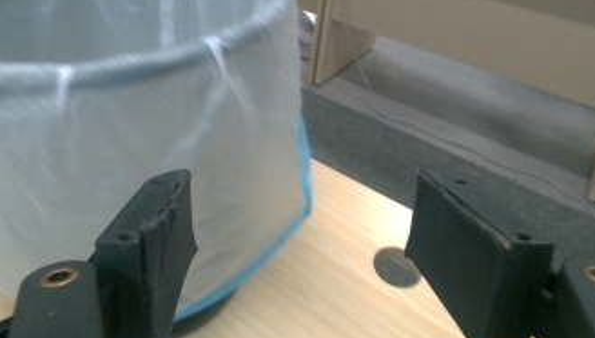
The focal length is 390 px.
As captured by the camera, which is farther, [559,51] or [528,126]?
[528,126]

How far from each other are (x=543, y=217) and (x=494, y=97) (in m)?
0.75

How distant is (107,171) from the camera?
158 millimetres

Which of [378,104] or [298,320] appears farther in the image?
[378,104]

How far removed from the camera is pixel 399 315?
377 millimetres

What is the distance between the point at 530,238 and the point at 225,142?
0.14 m

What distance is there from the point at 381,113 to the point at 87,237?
1.68 metres

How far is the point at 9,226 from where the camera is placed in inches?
6.40

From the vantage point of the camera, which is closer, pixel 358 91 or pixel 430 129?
pixel 430 129

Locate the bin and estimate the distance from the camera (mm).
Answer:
(64, 131), 142 mm

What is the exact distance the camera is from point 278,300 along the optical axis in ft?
1.22

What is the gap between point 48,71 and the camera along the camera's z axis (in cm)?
13.3

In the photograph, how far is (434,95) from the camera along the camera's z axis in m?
1.91

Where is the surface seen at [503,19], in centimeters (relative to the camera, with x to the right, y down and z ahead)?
(66.4, -48.6, 132.7)

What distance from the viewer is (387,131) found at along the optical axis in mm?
1674

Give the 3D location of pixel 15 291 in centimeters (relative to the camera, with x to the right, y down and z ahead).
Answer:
(-15.5, 6.7, 20.2)

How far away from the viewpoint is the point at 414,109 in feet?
5.94

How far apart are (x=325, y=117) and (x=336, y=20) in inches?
16.35
